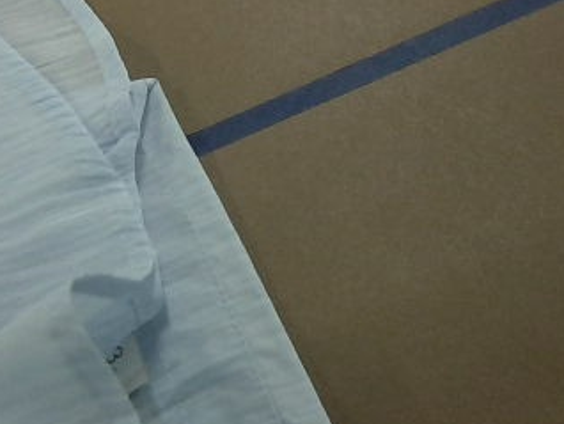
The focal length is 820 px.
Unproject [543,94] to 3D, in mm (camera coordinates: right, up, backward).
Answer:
(84, 38, -262)

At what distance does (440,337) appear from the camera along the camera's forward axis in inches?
9.14

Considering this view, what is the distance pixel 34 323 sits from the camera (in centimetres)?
22.6

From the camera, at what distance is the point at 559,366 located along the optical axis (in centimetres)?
22.3

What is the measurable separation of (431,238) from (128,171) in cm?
10.3

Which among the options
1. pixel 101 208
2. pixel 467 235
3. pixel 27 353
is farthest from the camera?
pixel 101 208

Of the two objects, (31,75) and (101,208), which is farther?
(31,75)

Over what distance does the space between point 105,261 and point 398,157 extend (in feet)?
0.323

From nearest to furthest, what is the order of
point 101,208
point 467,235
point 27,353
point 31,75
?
point 27,353 < point 467,235 < point 101,208 < point 31,75

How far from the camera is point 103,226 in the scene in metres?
0.266

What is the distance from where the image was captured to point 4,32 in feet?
1.051

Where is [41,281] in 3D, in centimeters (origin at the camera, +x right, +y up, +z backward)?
(-7.7, -2.2, -26.3)

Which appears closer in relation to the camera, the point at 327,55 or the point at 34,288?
the point at 34,288

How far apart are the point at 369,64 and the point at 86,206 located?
0.107 meters

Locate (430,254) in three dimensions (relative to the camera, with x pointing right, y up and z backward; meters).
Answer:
(0.044, -0.013, -0.244)

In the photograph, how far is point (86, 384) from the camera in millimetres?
223

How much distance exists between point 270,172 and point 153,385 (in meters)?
0.076

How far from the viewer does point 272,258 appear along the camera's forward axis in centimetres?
25.3

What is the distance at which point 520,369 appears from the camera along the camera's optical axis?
0.225 m

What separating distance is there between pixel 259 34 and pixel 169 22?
0.037 meters

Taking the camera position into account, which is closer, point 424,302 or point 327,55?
point 424,302

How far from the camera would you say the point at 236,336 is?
241 mm
